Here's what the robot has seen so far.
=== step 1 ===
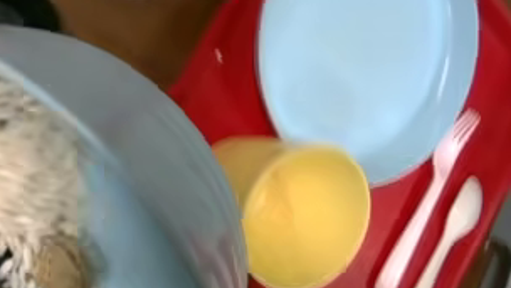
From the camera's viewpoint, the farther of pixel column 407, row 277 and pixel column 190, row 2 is pixel column 407, row 277.
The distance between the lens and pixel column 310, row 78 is 353 mm.
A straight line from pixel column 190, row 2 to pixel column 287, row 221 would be 135 mm long.
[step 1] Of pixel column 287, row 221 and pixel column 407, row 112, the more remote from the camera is pixel column 407, row 112.
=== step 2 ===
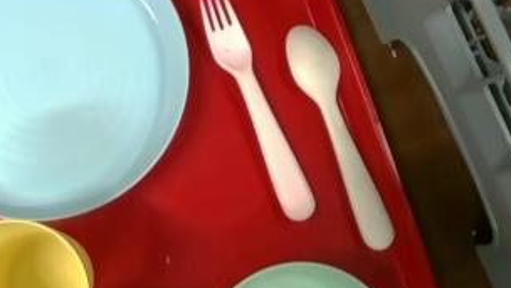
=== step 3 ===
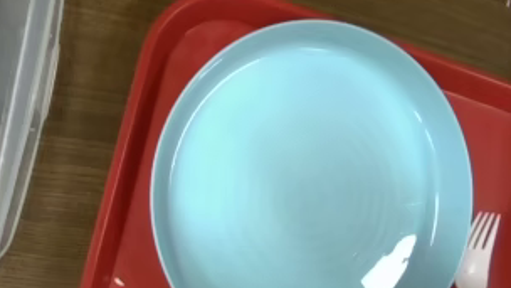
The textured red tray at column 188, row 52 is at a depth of 288 mm.
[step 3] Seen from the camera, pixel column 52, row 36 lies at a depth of 269 mm.
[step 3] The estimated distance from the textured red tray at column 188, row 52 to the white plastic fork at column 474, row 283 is 217 mm.
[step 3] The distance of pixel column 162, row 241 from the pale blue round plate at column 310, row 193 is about 87 mm.
